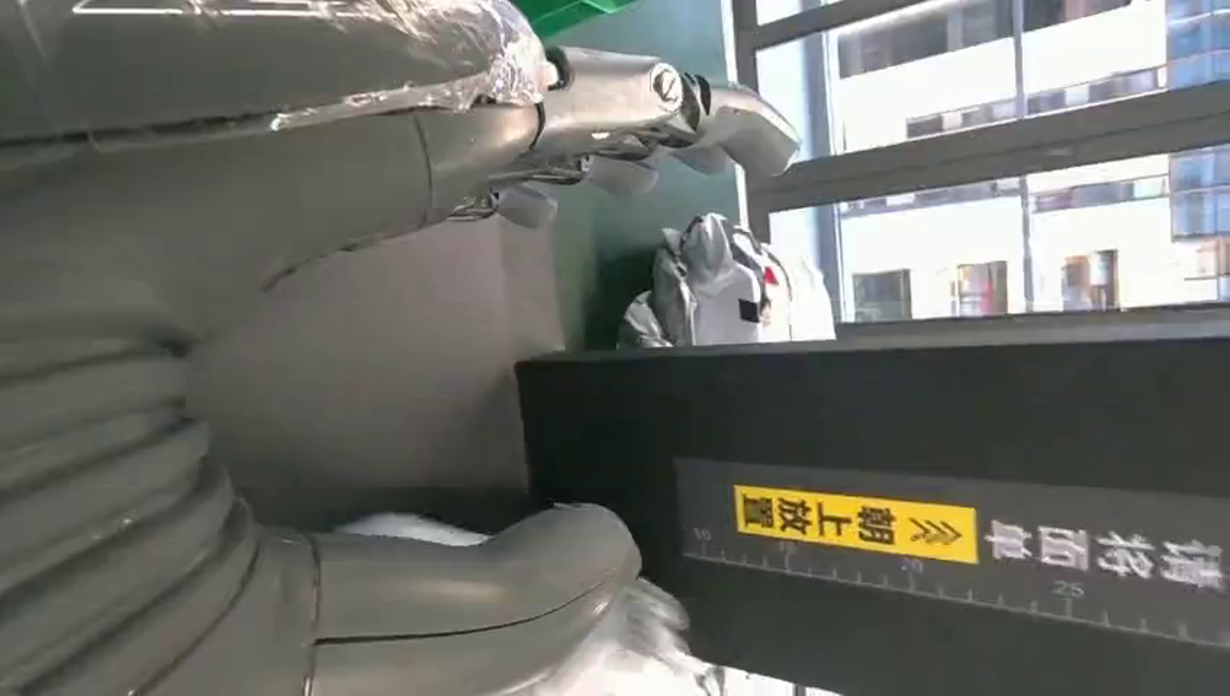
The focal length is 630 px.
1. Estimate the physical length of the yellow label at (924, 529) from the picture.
9.4 centimetres
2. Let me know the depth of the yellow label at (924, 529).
23.8 centimetres
